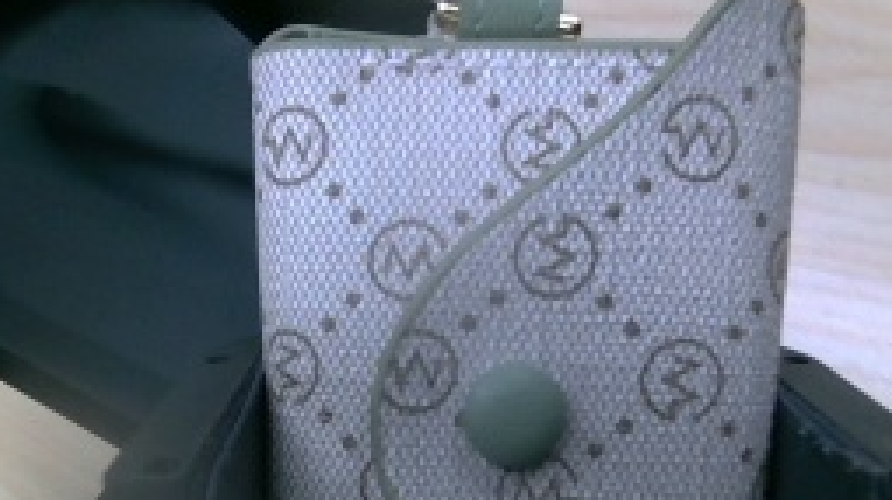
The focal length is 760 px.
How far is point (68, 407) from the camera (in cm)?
25.4
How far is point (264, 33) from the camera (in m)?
0.260
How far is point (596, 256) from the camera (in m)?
0.075
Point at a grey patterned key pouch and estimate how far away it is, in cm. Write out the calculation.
Pixel: (529, 410)
Edge pixels: (267, 367), (774, 367)
Apparent size = 774 − 267 = 507 px
Physical size ≈ 5.4 cm
Depth = focal length × physical size ÷ apparent size = 760 × 5.4 ÷ 507 = 8.1 cm
